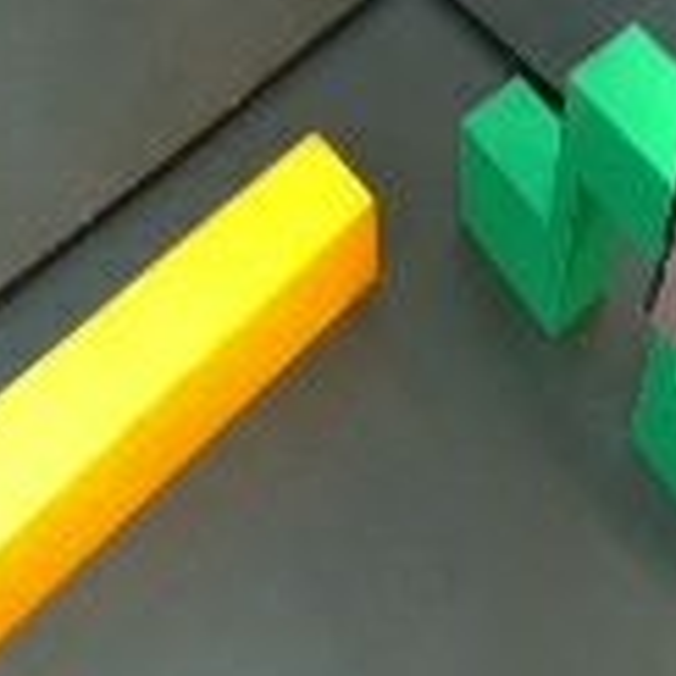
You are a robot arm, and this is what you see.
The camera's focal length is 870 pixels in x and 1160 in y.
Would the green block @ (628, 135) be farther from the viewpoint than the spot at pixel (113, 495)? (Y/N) N
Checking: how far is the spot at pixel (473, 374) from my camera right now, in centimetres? 33.6
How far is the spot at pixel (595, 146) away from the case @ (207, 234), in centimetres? not visible
